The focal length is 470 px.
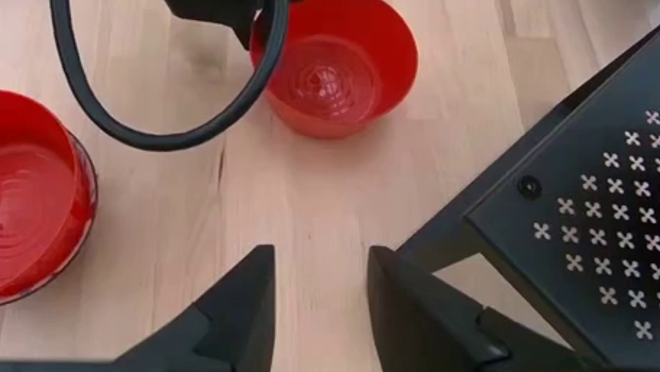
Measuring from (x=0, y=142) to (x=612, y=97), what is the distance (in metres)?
0.339

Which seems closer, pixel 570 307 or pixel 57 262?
pixel 570 307

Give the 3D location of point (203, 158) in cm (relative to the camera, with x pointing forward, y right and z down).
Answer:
(34.5, -9.5, -2.1)

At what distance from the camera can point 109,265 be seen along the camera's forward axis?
0.994 ft

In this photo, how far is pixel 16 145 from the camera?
0.282m

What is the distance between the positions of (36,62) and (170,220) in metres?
0.171

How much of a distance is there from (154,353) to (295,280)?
0.271 metres

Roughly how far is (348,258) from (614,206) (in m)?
0.173

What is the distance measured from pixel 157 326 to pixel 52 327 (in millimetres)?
66

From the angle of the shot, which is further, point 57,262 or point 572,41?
point 572,41

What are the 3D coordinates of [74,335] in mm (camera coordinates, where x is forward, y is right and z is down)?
(282, -163, 96)

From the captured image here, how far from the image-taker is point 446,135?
0.393 meters

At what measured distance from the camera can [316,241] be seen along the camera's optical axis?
1.112 feet

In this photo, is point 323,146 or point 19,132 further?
point 323,146

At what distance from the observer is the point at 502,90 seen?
0.421m

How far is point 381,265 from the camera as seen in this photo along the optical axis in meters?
0.097

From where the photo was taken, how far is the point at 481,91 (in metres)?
0.416

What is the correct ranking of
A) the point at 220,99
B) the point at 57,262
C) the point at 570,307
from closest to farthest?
1. the point at 570,307
2. the point at 57,262
3. the point at 220,99

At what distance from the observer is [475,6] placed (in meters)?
0.452

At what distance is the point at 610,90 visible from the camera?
23.1 centimetres

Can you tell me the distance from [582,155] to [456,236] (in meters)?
0.064

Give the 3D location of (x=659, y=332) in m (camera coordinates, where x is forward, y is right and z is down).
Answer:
(0.190, 0.123, 0.055)

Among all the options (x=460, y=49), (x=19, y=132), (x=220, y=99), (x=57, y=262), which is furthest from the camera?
(x=460, y=49)
